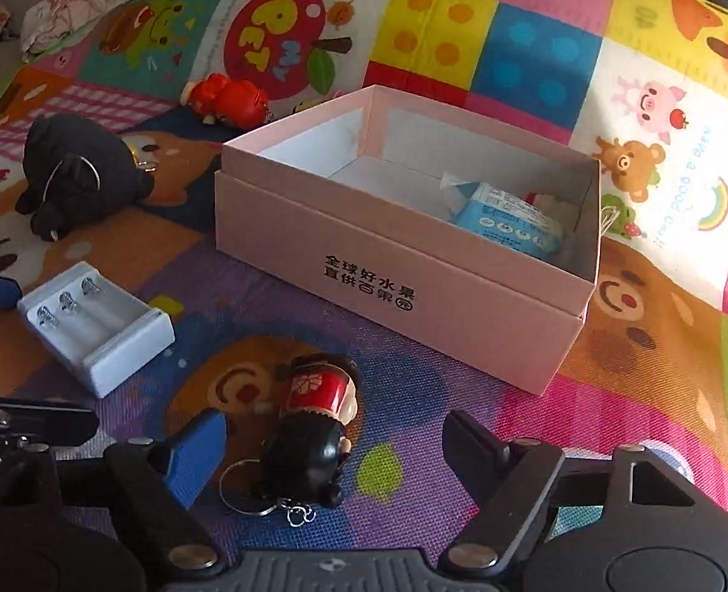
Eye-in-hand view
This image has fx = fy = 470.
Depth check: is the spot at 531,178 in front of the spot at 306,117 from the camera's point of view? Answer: No
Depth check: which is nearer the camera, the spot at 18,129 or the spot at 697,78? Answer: The spot at 697,78
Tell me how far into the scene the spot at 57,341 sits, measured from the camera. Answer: About 18cm
